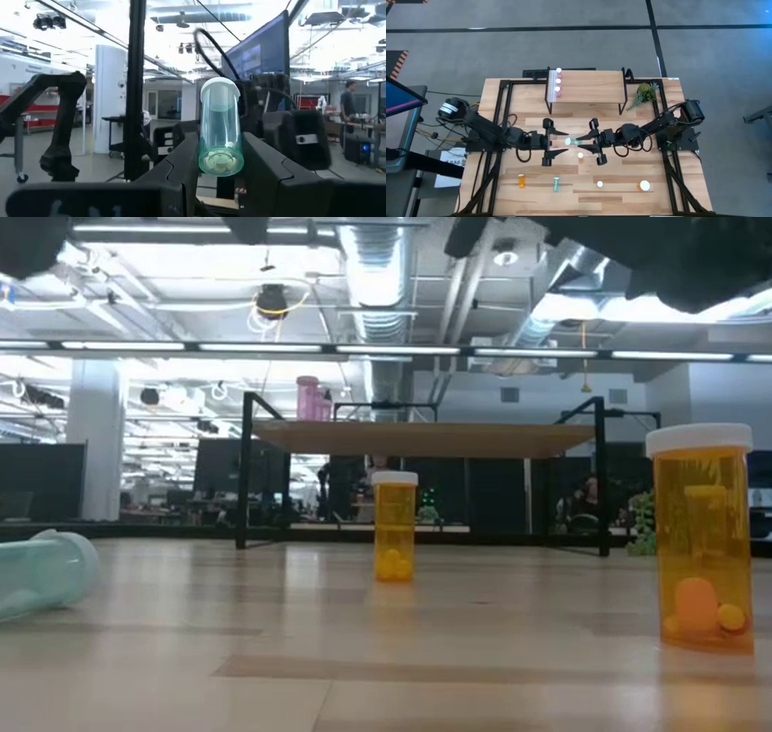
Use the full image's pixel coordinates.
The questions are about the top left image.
the bottle at (220, 127) further from lens than the spot at pixel (34, 48)
(yes/no)
no
What's the distance to the spot at pixel (119, 52) from the camera position? In meters, please.
approximately 3.97 metres
Find the distance between the bottle at (220, 127) and the spot at pixel (36, 38). In meters, please.
approximately 5.99 metres
The spot at pixel (111, 46) — depth? In meters, please.
approximately 3.90 metres
I'd like the distance from the camera to the spot at pixel (305, 39). In meters, please.
approximately 4.06 metres
